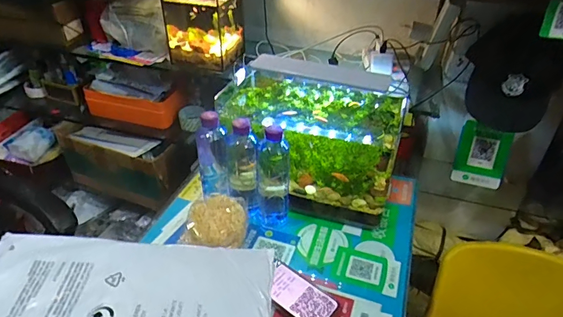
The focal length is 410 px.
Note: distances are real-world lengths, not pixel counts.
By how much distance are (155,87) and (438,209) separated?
952mm

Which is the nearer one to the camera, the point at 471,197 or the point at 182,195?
the point at 182,195

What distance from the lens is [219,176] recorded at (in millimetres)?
807

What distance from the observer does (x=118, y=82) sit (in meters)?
1.317

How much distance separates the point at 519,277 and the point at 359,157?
49.0 cm

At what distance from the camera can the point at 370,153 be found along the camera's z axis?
2.466 ft

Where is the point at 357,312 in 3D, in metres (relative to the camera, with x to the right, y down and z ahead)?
(0.127, 0.259, 0.684)

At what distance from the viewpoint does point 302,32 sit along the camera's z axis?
1186 mm

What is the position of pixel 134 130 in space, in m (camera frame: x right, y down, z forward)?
(-0.489, -0.092, 1.360)

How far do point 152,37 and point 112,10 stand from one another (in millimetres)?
148

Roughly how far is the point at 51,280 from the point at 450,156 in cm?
97.5

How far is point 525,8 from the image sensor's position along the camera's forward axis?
0.766 metres

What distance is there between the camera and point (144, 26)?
1110 millimetres

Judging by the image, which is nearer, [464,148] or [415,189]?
[415,189]

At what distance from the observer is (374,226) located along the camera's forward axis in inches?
33.05

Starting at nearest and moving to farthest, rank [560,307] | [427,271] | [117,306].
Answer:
[117,306] < [560,307] < [427,271]

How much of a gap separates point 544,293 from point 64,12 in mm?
1403

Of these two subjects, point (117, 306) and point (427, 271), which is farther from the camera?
point (427, 271)

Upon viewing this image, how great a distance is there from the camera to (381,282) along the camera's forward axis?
2.420 ft

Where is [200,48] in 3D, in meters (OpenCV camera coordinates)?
(-0.208, -0.280, 1.046)

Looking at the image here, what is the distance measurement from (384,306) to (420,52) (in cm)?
65.7

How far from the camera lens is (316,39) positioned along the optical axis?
117.3 centimetres

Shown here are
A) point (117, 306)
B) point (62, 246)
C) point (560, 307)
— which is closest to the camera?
point (117, 306)
